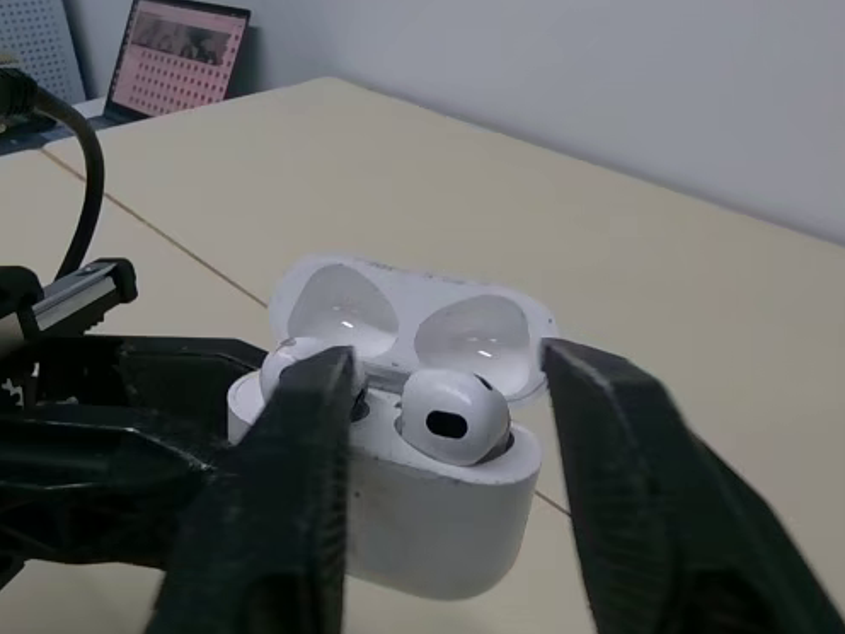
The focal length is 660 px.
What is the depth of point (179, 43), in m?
1.132
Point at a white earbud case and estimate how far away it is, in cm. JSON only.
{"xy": [435, 527], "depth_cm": 9.6}
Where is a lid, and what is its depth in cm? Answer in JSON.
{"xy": [409, 321], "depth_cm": 11.3}
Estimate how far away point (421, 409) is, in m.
0.095
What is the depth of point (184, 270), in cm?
48.5
